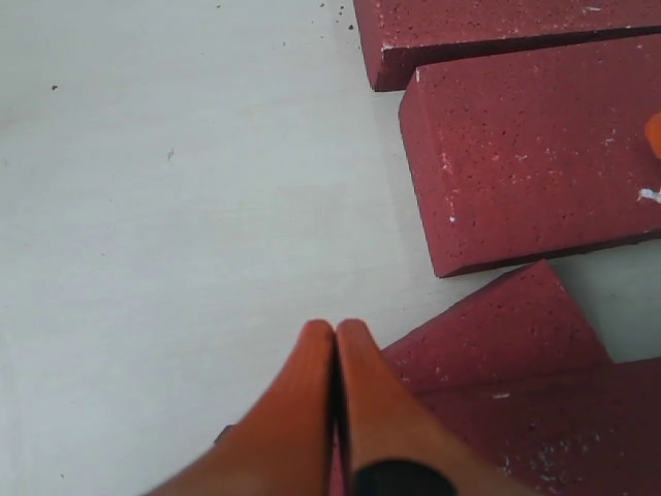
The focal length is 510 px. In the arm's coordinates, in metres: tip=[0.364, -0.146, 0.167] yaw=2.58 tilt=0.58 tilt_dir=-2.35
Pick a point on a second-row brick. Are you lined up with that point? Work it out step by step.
Second-row brick: pixel (537, 156)
Where the gripper would land: (287, 344)
Gap right in the image ≈ 0.131 m
Gap up in the image ≈ 0.103 m
Image right, in the arm's axes = (cos(yaw), sin(yaw)) = (cos(2.58), sin(2.58)) = (-0.846, 0.533)
Image up, in the arm's axes = (-sin(yaw), cos(yaw)) = (-0.533, -0.846)
Move = gap right × image right + gap up × image up = 0.131 × (-0.846, 0.533) + 0.103 × (-0.533, -0.846) = (-0.166, -0.017) m
Target = tip + move = (0.364, -0.146) + (-0.166, -0.017) = (0.198, -0.163) m
Distance to move = √((-0.166)² + (-0.017)²) = 0.167 m
Lined up (within 0.02 m)? 0.167 ≥ 0.02, so no
